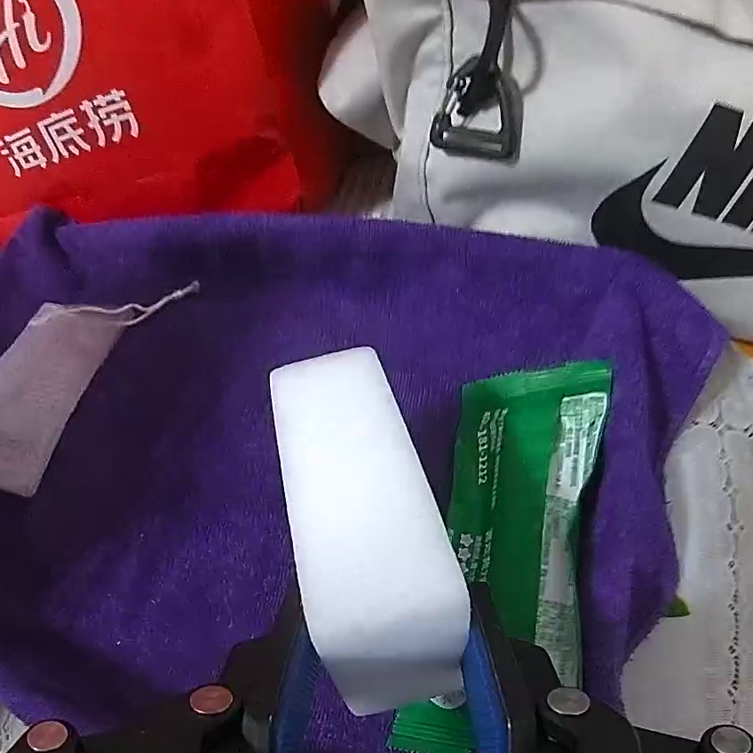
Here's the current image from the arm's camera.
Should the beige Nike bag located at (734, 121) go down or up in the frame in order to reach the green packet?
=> down
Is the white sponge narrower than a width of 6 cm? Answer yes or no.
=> yes
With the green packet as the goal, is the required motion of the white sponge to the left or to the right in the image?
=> right
